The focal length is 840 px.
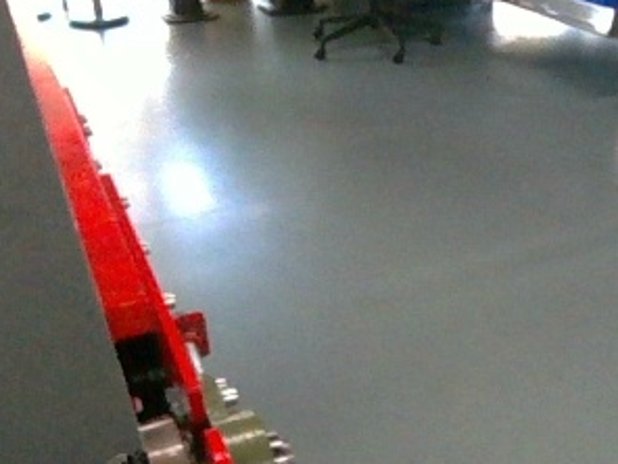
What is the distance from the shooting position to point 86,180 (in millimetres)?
743

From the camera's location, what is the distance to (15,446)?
439 mm

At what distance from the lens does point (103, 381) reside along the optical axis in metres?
0.480

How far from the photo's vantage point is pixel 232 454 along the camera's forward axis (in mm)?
444

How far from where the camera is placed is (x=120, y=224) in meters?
0.659

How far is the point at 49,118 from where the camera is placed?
89.2 centimetres

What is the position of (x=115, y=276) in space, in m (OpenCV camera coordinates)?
(-0.130, 0.032, 0.588)

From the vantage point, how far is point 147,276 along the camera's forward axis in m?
0.592

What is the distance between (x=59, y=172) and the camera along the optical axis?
76.3 centimetres

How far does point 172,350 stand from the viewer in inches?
19.95
